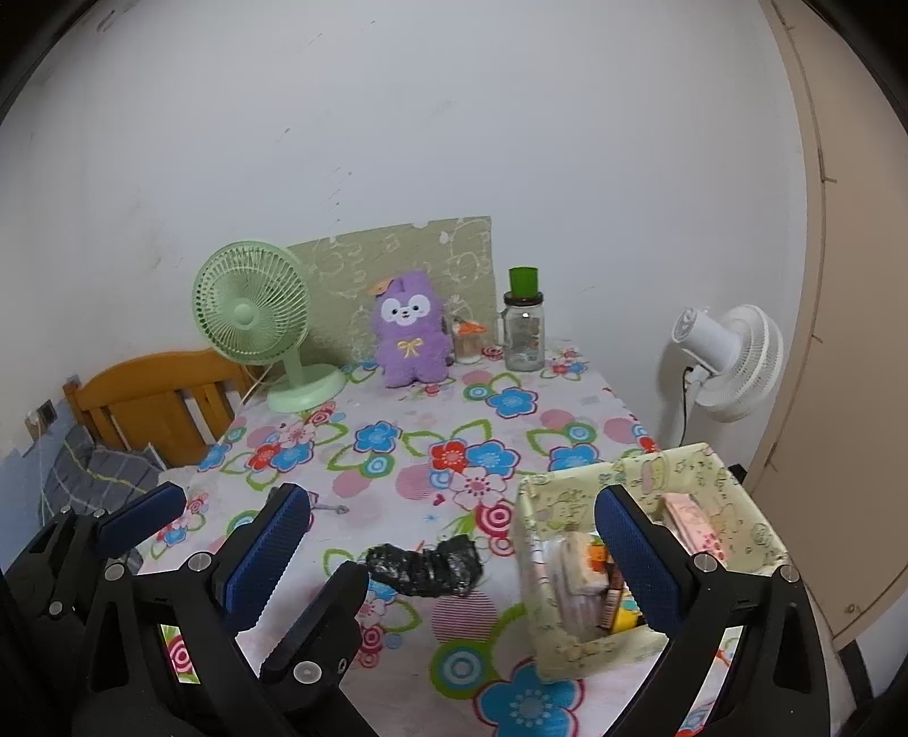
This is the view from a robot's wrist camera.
Sweeping your eyes across from the right edge, would the white fan @ (739, 349) be seen after or before the midpoint?
A. before
B. after
Answer: A
Which side of the white fan @ (739, 349), right or left in the image, would need padding to protect it from a sideways knock against the purple plush rabbit @ (414, 346)?
A. right
B. left
Answer: B
